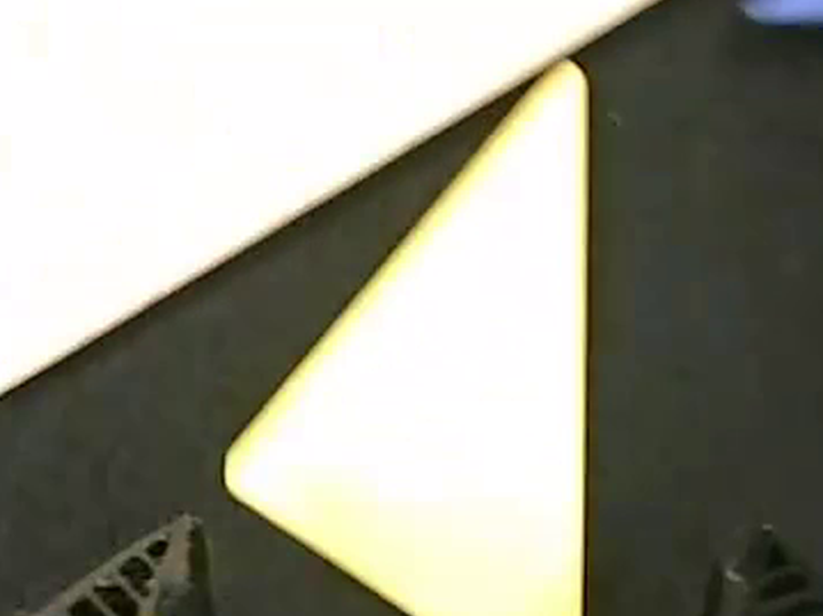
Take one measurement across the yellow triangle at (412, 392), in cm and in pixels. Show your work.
Real span ≈ 4.4 cm
Edges: (276, 391), (586, 395)
Span in the image = sqrt((586 - 276)^2 + (395 - 391)^2) = 310 px
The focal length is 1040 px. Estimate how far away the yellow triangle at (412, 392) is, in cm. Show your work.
Depth = focal length * real span / span in the image = 1040 * 4.4 / 310 = 14.8 cm
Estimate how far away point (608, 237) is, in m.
0.14
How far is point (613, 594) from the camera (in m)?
0.17
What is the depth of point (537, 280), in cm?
14.1
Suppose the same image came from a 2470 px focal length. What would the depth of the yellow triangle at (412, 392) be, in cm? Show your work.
Depth = focal length * real span / span in the image = 2470 * 4.4 / 310 = 35.1 cm
